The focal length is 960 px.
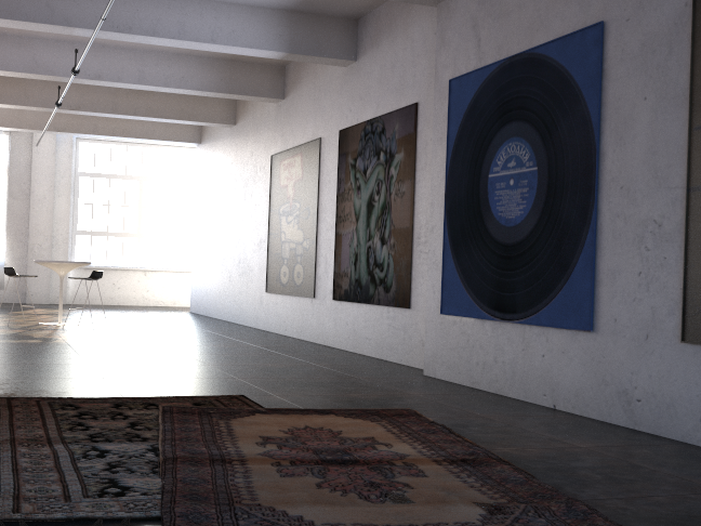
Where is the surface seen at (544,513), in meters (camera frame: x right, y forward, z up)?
(0.74, 3.65, -0.95)

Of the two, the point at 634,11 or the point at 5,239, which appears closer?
the point at 634,11

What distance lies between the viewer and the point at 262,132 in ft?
50.1

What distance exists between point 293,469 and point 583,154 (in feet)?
11.6

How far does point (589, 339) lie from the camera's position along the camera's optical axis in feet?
21.6

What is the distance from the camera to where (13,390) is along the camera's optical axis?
6724mm

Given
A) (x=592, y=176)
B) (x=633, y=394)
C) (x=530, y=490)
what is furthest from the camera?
(x=592, y=176)

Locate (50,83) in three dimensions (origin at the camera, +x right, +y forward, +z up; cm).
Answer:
(-498, 1576, 297)

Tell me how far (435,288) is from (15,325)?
7.40 meters

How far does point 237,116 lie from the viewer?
662 inches

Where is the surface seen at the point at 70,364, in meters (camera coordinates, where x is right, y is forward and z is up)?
(-2.53, 8.62, -0.92)

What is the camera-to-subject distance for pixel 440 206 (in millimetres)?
8758

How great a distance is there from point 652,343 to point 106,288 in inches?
687

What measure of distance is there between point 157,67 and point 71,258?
30.1 ft

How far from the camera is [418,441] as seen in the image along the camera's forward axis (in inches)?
204

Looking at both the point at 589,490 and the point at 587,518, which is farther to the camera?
the point at 589,490

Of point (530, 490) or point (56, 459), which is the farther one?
point (56, 459)

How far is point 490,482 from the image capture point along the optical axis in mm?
4204

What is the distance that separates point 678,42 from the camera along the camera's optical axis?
5.85 m

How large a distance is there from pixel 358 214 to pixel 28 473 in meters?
7.52

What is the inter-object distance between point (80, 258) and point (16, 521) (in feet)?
62.3

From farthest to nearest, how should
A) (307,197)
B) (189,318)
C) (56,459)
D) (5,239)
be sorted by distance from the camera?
(5,239)
(189,318)
(307,197)
(56,459)

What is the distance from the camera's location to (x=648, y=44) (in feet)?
20.1
